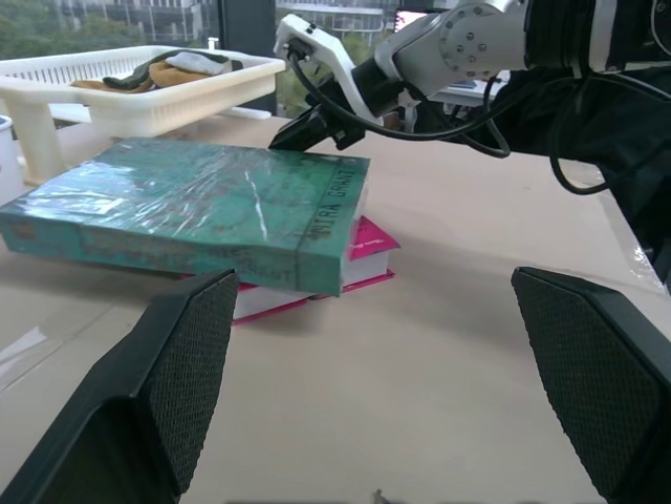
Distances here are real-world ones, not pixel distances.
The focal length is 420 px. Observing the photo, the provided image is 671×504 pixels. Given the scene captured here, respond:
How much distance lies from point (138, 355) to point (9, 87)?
0.45 m

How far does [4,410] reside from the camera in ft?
0.65

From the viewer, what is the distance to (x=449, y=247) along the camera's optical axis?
0.37m

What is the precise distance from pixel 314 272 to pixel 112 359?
0.18 m

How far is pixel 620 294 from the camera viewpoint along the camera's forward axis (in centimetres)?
7.4

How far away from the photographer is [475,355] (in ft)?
0.83

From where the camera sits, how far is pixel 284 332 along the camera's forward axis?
0.855 feet

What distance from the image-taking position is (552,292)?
0.09 m

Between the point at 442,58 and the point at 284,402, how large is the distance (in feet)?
0.88

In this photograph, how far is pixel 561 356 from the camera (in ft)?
0.27

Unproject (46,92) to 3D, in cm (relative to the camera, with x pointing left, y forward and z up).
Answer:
(26.9, 37.4, 15.0)

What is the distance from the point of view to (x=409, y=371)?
0.24 meters

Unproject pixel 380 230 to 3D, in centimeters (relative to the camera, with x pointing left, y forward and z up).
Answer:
(-3.4, 32.6, 1.9)

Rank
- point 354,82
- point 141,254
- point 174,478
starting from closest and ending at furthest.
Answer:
point 174,478
point 141,254
point 354,82

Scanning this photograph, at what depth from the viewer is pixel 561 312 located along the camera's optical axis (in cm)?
8.1

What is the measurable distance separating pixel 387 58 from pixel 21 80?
35.5cm

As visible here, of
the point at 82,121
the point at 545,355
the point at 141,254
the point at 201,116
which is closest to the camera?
the point at 545,355

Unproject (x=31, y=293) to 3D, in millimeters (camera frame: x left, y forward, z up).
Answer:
(203, 269, -25)

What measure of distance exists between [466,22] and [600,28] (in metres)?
0.08

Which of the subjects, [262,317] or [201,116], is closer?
[262,317]

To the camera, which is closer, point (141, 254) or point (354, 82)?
point (141, 254)

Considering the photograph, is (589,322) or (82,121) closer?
(589,322)

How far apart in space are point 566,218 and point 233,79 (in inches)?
16.98
